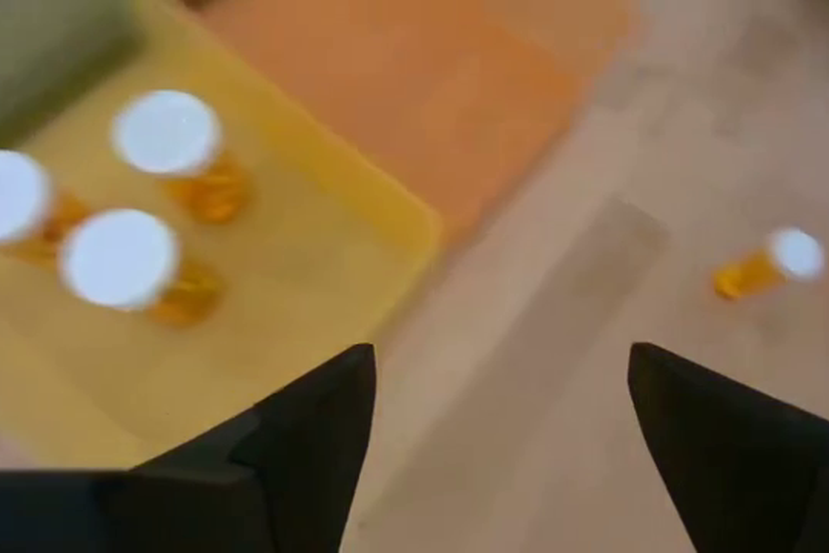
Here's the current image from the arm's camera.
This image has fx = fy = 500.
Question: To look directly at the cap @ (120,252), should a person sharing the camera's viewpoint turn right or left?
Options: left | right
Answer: left

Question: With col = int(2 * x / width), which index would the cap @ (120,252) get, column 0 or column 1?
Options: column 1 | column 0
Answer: column 0

